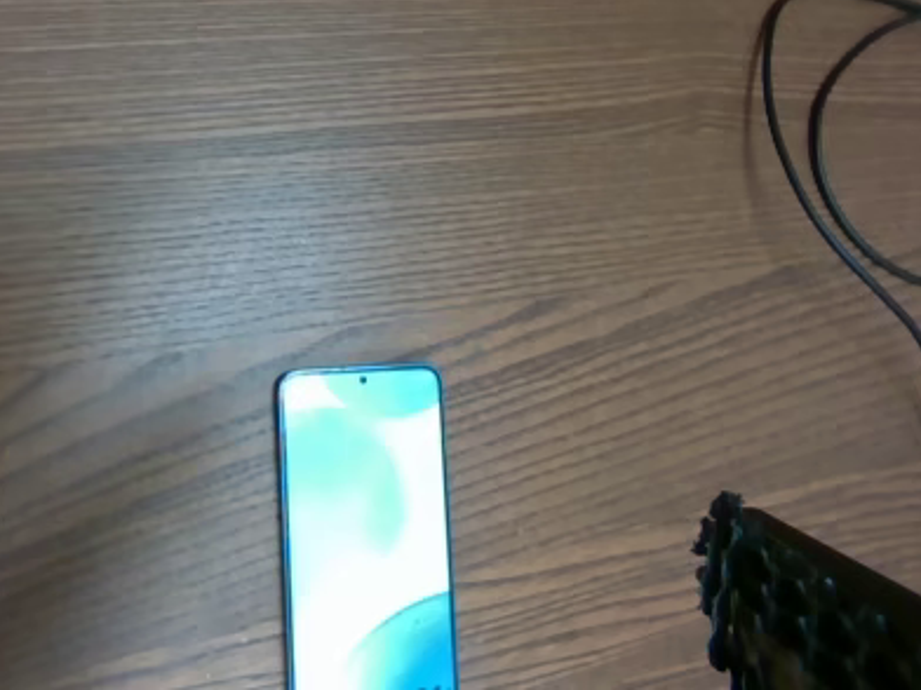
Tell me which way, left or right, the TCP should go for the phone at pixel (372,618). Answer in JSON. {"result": "right"}
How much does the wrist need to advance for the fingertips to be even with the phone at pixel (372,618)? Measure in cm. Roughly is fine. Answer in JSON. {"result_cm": 16}
